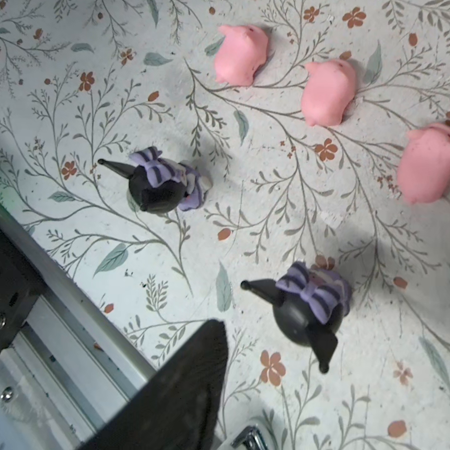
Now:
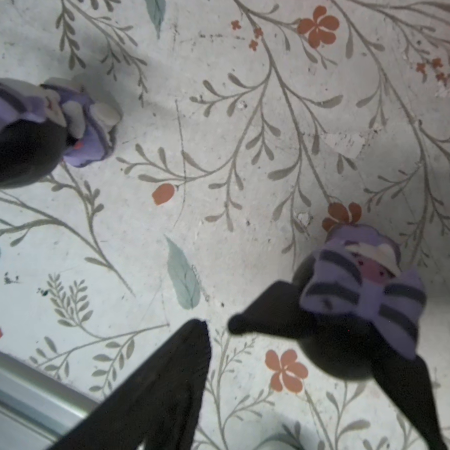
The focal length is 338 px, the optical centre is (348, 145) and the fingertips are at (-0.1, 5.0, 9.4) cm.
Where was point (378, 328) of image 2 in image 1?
[310, 305]
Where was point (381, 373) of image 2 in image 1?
[313, 339]
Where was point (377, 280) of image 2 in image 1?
[317, 284]
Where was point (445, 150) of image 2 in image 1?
[389, 232]
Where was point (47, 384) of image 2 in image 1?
[128, 350]
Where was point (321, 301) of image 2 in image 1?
[285, 282]
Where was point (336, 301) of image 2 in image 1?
[292, 284]
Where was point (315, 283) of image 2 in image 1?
[284, 276]
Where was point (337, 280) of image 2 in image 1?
[295, 275]
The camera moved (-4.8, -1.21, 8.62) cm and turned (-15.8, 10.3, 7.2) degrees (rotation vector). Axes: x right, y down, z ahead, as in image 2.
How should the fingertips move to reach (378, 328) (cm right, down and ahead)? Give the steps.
Same point in image 1: (310, 305)
Lens distortion: small
Without the rotation = (310, 305) rotated by (15.8, -10.3, -7.2) degrees = (266, 212)
Parallax in y = 212 − 328 = -116 px
Pixels from centre = 212 − 145 = 67 px
Depth = (focal length × move down − pixels from centre × move ahead) ÷ parallax = (338 × (-1.21) − 67 × 8.62) ÷ (-116) = (-408.98 − 577.54) ÷ (-116) = -986.52 ÷ (-116) = 8.5 cm
Right of the camera ≈ 0.8 cm
Down from the camera ≈ 4.3 cm
From the fingertips = (right, down, depth) − fingertips = (0.8, 4.3, 8.5) − (-0.1, 5.0, 9.4) = (0.9, -0.7, -0.9) cm
Is that point where the fingertips would close? maybe
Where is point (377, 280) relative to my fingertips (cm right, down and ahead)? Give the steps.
Same point in image 1: (317, 284)
Lens distortion: small
Without the rotation = (317, 284) rotated by (15.8, -10.3, -7.2) degrees = (270, 192)
Parallax in x = 270 − 377 = -107 px
Pixels from centre = 270 − 348 = -78 px
Depth = (focal length × move right − pixels from centre × move ahead) ÷ parallax = (338 × (-4.8) − (-78) × 8.62) ÷ (-107) = (-1622.4 − (-672.36)) ÷ (-107) = -950.04 ÷ (-107) = 8.9 cm
Right of the camera ≈ 0.8 cm
Down from the camera ≈ 3.3 cm
From the fingertips = (right, down, depth) − fingertips = (0.8, 3.3, 8.9) − (-0.1, 5.0, 9.4) = (0.9, -1.7, -0.5) cm
Is that point where the fingertips would close? no
